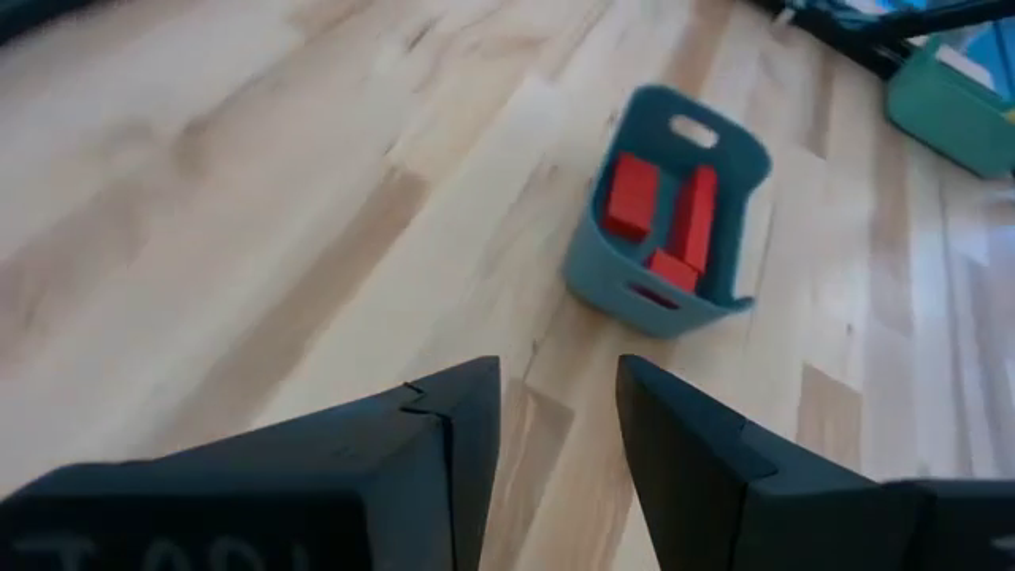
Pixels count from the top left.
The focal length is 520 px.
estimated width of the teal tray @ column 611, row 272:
10.0 centimetres
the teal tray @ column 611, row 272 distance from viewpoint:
26.8 centimetres
